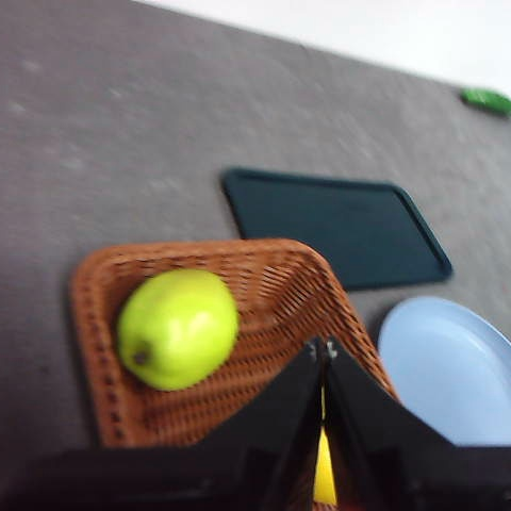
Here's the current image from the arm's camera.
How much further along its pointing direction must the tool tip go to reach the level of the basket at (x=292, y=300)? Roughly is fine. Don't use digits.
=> Twenty-six centimetres
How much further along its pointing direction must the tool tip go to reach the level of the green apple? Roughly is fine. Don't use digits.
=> Fourteen centimetres
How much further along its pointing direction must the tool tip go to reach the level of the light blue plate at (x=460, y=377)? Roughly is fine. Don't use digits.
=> Thirty centimetres
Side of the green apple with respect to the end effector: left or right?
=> Left
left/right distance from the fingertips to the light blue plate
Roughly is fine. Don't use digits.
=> Right: fourteen centimetres
